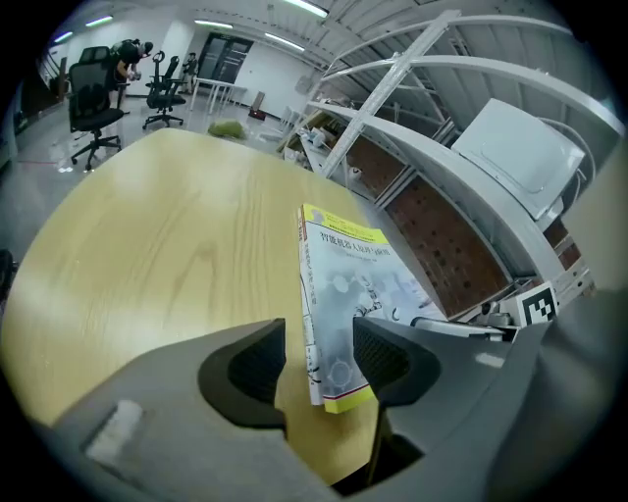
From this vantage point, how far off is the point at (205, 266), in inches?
Around 4.7 inches.

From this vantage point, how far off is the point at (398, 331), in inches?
Around 2.5 inches.

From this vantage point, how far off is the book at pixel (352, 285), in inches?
Around 7.2 inches.

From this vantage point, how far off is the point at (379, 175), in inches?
Around 50.2 inches.

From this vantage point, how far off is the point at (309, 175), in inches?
Around 15.8 inches.

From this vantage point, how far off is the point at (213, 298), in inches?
Around 4.2 inches.

